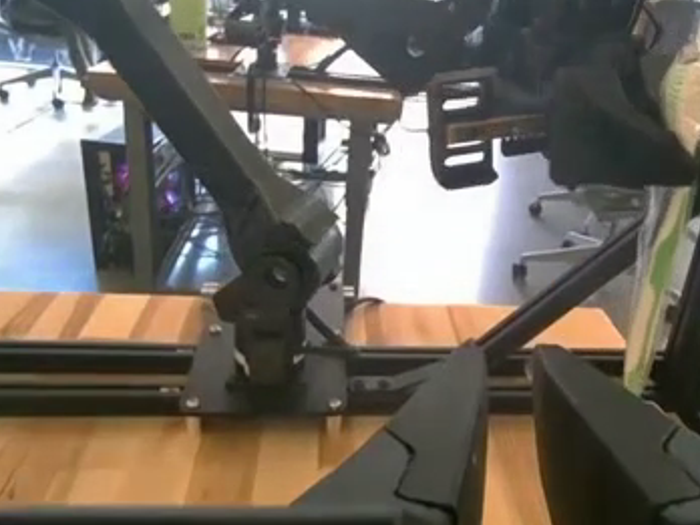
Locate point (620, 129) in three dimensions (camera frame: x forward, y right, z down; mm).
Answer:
(282, 123, -61)

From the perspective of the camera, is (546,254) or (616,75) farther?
(546,254)

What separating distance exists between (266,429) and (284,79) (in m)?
1.363

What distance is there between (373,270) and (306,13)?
216.2cm

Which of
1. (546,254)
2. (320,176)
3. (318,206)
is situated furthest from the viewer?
(320,176)

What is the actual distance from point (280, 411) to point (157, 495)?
101mm

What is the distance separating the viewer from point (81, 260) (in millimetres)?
2606

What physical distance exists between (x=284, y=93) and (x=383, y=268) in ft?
3.419

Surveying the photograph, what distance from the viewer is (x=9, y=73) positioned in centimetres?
450.1

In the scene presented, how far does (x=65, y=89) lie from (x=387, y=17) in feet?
15.197

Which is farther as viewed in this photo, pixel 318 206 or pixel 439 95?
pixel 318 206

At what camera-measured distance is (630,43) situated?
319mm

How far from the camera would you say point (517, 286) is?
2.488m

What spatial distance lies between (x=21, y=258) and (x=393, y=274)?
1.370 metres

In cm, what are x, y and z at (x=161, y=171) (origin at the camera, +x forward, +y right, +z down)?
(232.1, -62.1, -30.7)

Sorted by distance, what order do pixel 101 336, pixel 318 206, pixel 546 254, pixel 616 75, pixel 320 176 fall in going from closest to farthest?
pixel 616 75 → pixel 318 206 → pixel 101 336 → pixel 546 254 → pixel 320 176

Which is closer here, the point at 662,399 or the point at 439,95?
the point at 439,95

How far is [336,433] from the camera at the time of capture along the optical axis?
525 mm

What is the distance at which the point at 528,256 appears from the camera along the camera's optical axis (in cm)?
265.8

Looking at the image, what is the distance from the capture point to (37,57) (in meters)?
4.513

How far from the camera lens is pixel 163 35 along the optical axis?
1.527 feet

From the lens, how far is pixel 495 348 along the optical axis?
0.522m

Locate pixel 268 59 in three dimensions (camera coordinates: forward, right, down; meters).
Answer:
(1.761, -0.207, -0.535)
